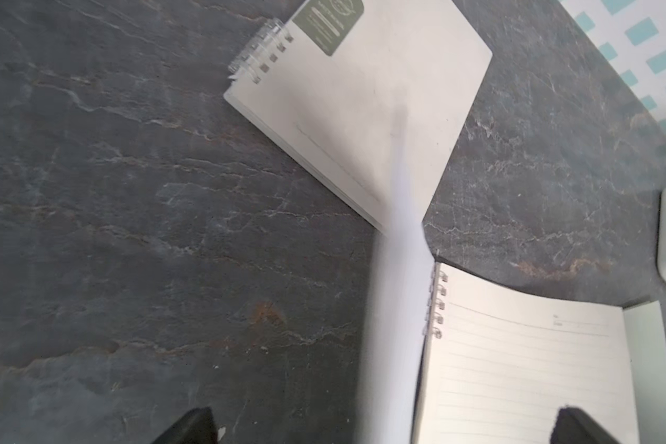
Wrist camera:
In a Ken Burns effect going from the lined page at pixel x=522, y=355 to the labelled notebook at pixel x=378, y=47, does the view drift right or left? Left
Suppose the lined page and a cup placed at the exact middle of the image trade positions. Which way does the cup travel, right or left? Right
